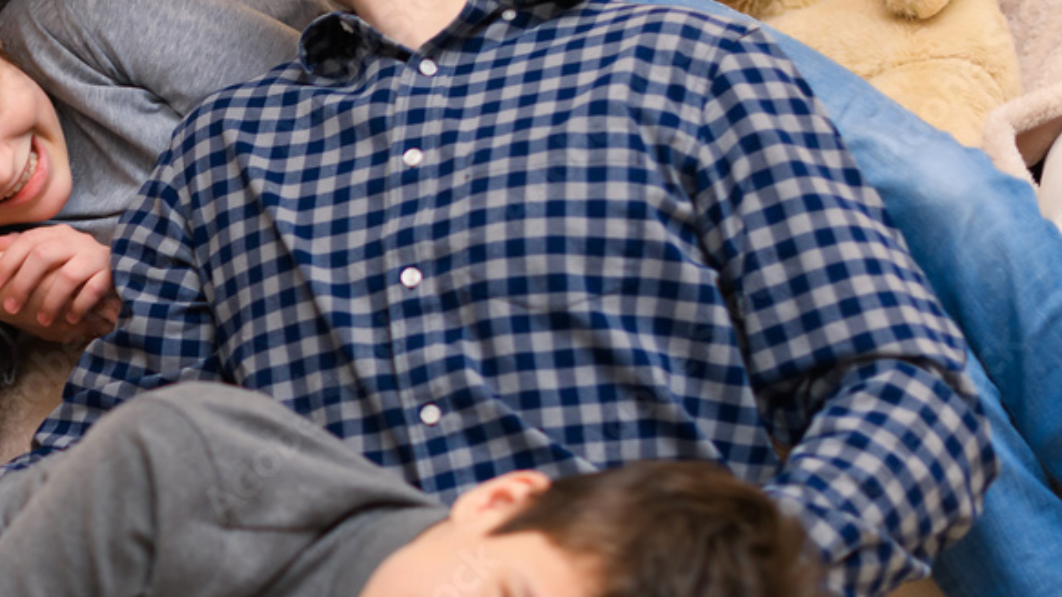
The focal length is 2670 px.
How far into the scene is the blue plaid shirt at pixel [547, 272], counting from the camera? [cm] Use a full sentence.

The range from the camera to the blue plaid shirt at pixel [547, 272] is 207.8 centimeters.

